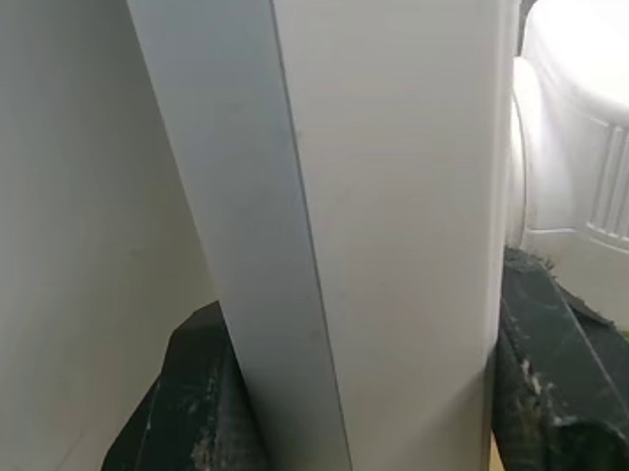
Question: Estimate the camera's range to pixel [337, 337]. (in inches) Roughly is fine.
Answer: Roughly 3 in from the viewpoint.

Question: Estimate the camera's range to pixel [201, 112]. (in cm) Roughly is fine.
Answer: About 6 cm.

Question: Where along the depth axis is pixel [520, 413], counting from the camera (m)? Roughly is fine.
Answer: 0.07 m.

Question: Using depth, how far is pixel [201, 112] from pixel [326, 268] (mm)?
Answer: Approximately 18 mm.

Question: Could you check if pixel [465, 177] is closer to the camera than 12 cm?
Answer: yes

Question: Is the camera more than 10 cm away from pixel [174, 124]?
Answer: no

